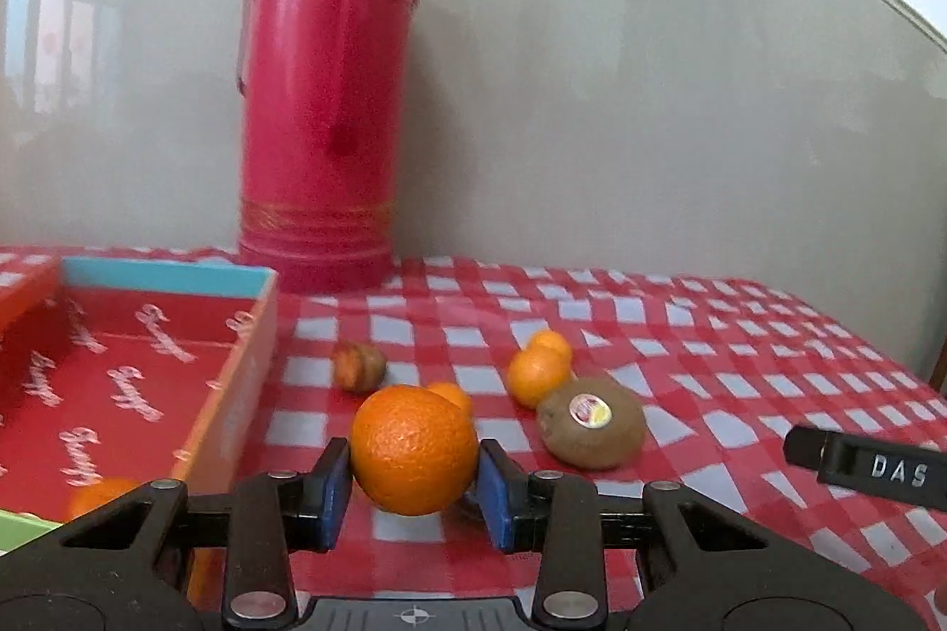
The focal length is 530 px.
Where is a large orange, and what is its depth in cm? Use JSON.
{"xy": [413, 443], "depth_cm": 13.1}
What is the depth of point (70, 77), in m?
0.474
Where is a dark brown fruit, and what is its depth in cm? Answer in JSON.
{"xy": [591, 421], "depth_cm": 24.6}
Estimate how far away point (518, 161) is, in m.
0.565
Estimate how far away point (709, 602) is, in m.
0.055
